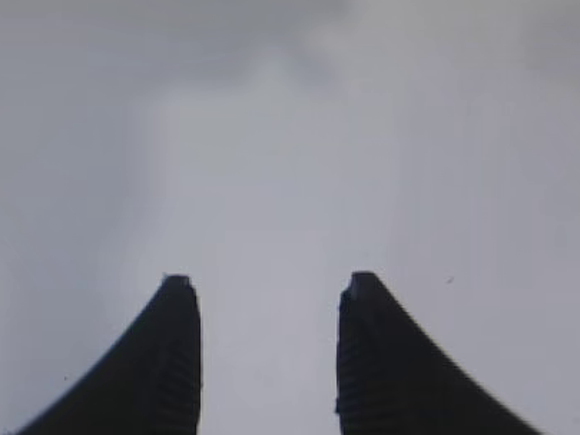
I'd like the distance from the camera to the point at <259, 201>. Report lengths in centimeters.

Roughly 29.2 cm

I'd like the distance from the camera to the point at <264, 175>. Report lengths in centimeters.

Roughly 29.1 cm

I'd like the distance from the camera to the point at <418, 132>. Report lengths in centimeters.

Roughly 29.4 cm

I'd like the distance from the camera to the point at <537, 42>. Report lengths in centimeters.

Roughly 29.4 cm

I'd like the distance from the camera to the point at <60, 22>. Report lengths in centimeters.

Roughly 27.3 cm

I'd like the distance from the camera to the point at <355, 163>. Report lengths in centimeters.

Roughly 29.4 cm

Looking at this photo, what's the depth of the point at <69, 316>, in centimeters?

Roughly 29.1 cm

